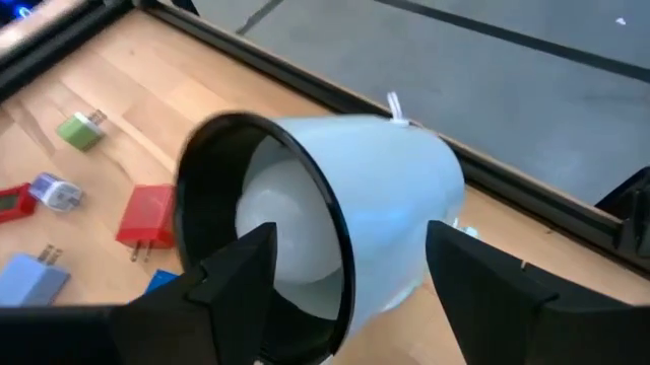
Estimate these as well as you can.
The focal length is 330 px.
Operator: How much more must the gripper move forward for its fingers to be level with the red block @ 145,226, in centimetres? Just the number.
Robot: 17
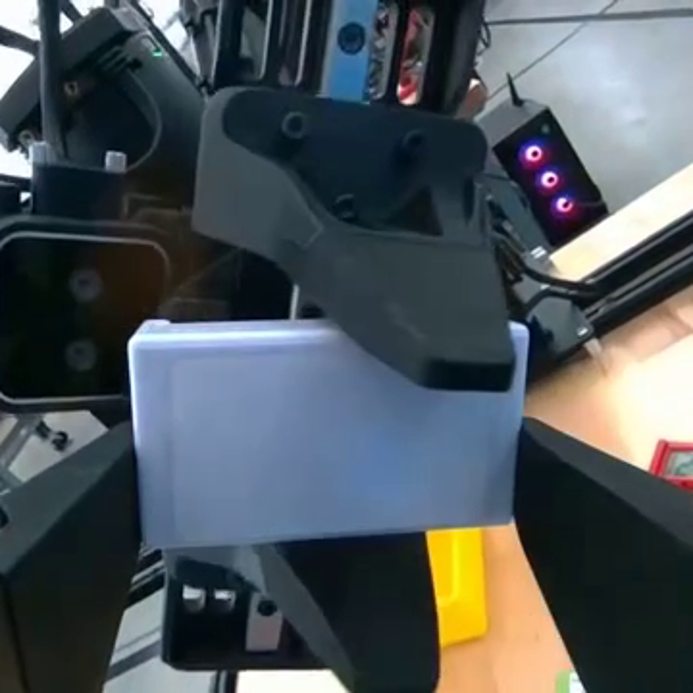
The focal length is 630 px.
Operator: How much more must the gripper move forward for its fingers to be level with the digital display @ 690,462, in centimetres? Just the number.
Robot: 25
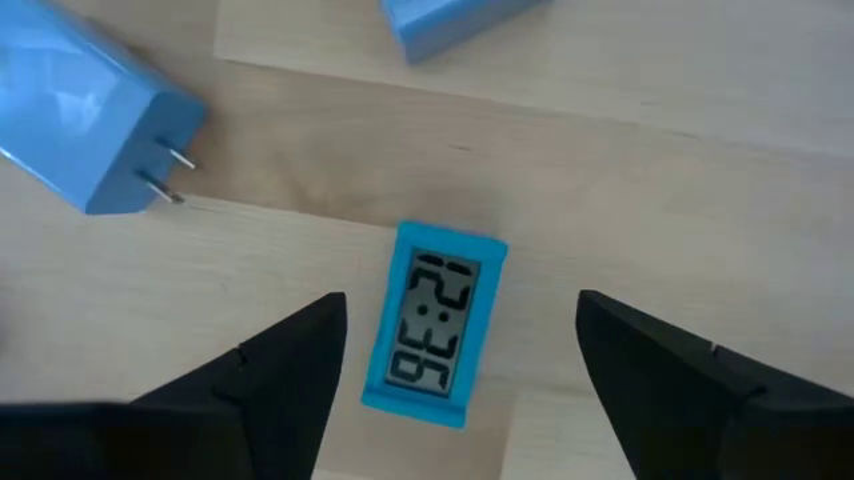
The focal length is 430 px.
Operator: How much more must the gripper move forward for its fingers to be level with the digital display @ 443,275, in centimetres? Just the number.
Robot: 3
